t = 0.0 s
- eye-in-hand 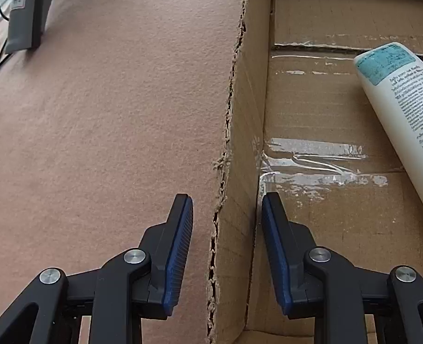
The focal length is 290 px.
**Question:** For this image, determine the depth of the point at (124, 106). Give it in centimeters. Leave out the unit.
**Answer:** 17.7

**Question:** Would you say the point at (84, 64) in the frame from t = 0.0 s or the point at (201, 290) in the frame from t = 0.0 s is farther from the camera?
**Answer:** point at (84, 64) in the frame from t = 0.0 s

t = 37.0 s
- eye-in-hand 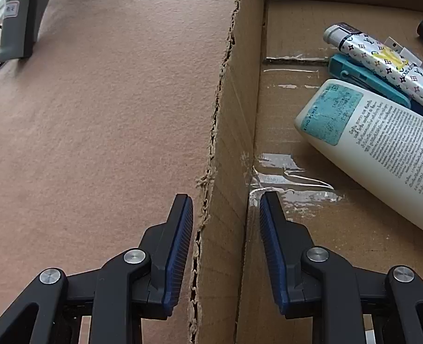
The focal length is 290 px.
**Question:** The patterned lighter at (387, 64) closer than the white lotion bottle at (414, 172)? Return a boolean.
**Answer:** False

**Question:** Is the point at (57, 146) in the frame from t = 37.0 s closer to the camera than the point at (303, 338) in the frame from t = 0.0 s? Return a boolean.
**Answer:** False

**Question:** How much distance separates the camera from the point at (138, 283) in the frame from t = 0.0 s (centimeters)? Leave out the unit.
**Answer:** 7.8

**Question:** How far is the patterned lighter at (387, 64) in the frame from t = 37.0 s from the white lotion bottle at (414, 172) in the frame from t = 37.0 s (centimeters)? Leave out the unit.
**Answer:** 6.2

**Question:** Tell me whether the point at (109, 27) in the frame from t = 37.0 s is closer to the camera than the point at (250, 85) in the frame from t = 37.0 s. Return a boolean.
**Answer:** False

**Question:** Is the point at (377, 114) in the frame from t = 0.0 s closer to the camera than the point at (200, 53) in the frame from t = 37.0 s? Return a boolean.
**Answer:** True

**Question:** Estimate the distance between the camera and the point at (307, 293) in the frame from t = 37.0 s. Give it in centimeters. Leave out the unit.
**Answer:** 7.0

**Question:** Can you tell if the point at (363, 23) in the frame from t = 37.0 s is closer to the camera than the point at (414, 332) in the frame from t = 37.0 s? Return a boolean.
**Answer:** False

